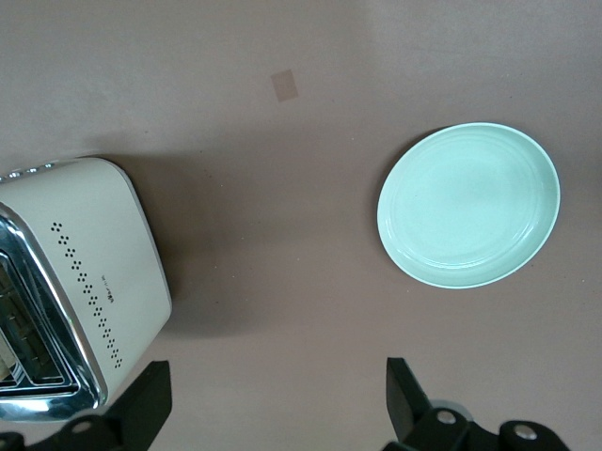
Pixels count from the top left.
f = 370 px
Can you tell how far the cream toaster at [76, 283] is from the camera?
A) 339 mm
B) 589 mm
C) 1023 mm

A) 339 mm

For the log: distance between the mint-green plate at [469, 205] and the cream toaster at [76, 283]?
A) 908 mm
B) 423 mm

B) 423 mm

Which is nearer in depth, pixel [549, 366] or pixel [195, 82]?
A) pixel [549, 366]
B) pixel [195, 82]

B) pixel [195, 82]

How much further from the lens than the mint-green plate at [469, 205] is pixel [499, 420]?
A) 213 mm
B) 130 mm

B) 130 mm

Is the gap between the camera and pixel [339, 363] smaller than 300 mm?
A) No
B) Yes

A) No

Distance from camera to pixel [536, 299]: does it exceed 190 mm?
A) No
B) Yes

B) Yes

